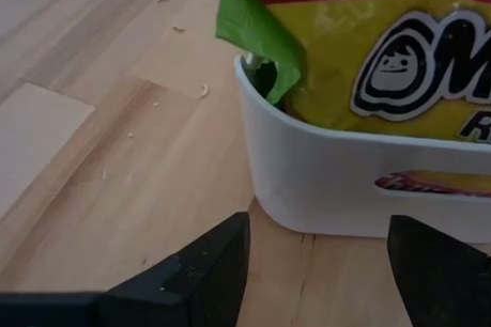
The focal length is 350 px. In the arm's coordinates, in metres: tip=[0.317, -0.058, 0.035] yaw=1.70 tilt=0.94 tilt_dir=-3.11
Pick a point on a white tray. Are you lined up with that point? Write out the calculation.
White tray: at (317, 166)
Spot straight below the gripper: (324, 231)
Gap right in the picture ≈ -0.006 m
Gap up in the picture ≈ 0.006 m
Picture right, in the arm's axes = (cos(yaw), sin(yaw)) = (cos(1.70), sin(1.70)) = (-0.129, 0.992)
Picture up, in the arm's axes = (-sin(yaw), cos(yaw)) = (-0.992, -0.129)
Move = gap right · picture right + gap up · picture up = -0.006 · (-0.129, 0.992) + 0.006 · (-0.992, -0.129) = (-0.005, -0.007) m
Target = tip + move = (0.317, -0.058) + (-0.005, -0.007) = (0.312, -0.065) m
Length of the move = √((-0.005)² + (-0.007)²) = 0.009 m
Lined up (within 0.02 m)? 0.009 < 0.02, so yes
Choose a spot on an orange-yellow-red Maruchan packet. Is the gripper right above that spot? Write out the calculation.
Orange-yellow-red Maruchan packet: at (480, 59)
Spot straight below the gripper: (324, 231)
Gap right in the picture ≈ 0.017 m
Gap up in the picture ≈ 0.007 m
Picture right, in the arm's axes = (cos(yaw), sin(yaw)) = (cos(1.70), sin(1.70)) = (-0.129, 0.992)
Picture up, in the arm's axes = (-sin(yaw), cos(yaw)) = (-0.992, -0.129)
Move = gap right · picture right + gap up · picture up = 0.017 · (-0.129, 0.992) + 0.007 · (-0.992, -0.129) = (-0.009, 0.016) m
Target = tip + move = (0.317, -0.058) + (-0.009, 0.016) = (0.308, -0.042) m
Length of the move = √((-0.009)² + 0.016²) = 0.018 m
Lined up (within 0.02 m)? 0.018 < 0.02, so yes
